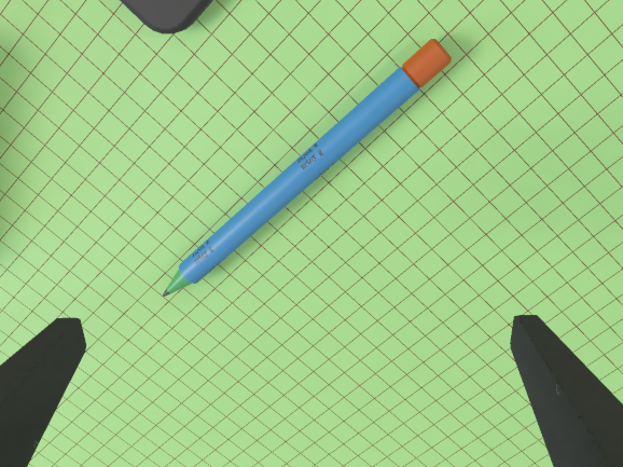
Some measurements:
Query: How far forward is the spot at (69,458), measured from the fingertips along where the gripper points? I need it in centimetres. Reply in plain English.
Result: It's 8.0 cm.
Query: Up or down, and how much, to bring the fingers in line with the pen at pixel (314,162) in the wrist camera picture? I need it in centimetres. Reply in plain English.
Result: Just 1.5 cm up.
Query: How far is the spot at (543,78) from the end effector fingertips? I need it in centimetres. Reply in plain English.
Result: Something like 11.8 cm.
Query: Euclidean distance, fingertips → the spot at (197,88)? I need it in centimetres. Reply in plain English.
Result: The gap is 9.9 cm.
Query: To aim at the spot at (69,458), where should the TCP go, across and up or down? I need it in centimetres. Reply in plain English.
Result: 11.1 cm left and 13.3 cm down, roughly.
